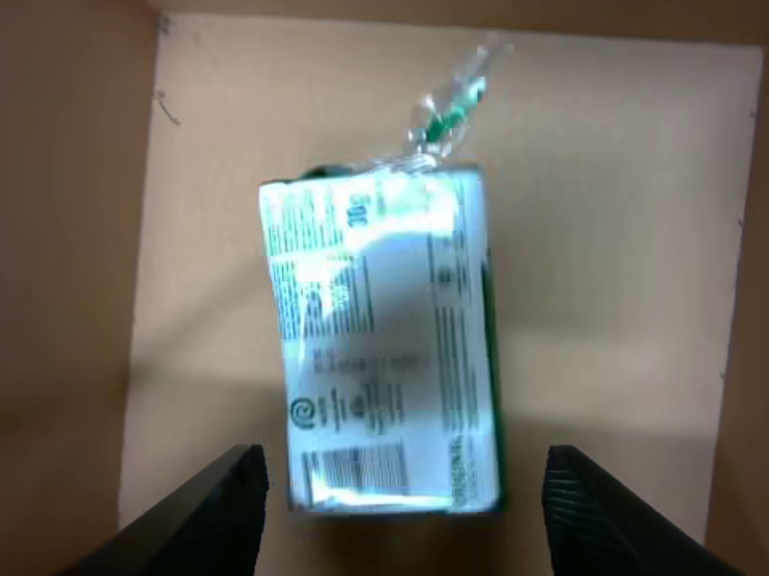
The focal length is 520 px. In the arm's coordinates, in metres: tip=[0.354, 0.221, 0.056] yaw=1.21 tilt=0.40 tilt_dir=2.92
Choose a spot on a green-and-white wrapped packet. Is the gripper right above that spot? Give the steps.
Green-and-white wrapped packet: pixel (386, 346)
Going straight down, the gripper lands at: (403, 425)
Offset right in the picture ≈ -0.004 m
Offset up in the picture ≈ 0.020 m
Picture right, in the arm's axes = (cos(yaw), sin(yaw)) = (cos(1.21), sin(1.21)) = (0.353, 0.936)
Picture up, in the arm's axes = (-sin(yaw), cos(yaw)) = (-0.936, 0.353)
Move = offset right × picture right + offset up × picture up = -0.004 × (0.353, 0.936) + 0.020 × (-0.936, 0.353) = (-0.020, 0.003) m
Target = tip + move = (0.354, 0.221) + (-0.020, 0.003) = (0.334, 0.224) m
Distance to move = √((-0.020)² + 0.003²) = 0.02022 m
Lined up (within 0.02 m)? 0.02022 ≥ 0.02, so no
